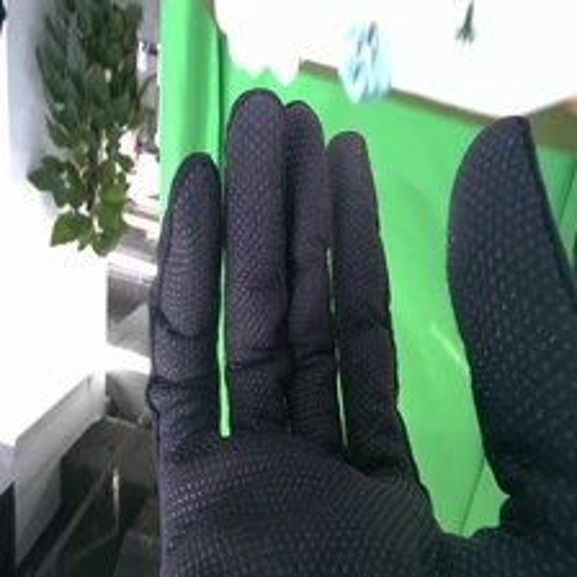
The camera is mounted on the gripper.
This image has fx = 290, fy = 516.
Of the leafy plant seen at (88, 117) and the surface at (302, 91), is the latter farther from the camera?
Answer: no
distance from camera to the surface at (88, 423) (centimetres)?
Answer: 303.5 cm
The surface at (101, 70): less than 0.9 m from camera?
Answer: no
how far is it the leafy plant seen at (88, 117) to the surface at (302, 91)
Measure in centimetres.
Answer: 210.0 cm
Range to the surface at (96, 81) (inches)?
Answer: 89.5 in
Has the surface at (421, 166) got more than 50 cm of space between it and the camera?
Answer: yes
